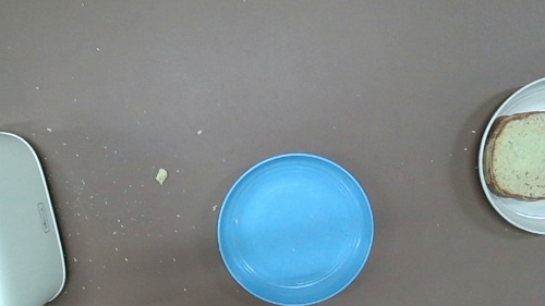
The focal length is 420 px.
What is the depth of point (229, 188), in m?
0.553
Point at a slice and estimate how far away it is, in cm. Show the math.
Position in the image: (531, 145)
Edge pixels: (529, 112), (529, 199)
Size in pixels = 199 - 112 = 87 px
Actual size ~ 10.7 cm
Distance = focal length * actual size / size in pixels = 420 * 10.7 / 87 = 51.7 cm
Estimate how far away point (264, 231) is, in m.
0.555
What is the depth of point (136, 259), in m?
0.570
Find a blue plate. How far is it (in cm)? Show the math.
Position in the image: (295, 229)
Edge pixels: (218, 229), (373, 229)
Size in pixels = 373 - 218 = 155 px
Actual size ~ 19.8 cm
Distance = focal length * actual size / size in pixels = 420 * 19.8 / 155 = 53.7 cm
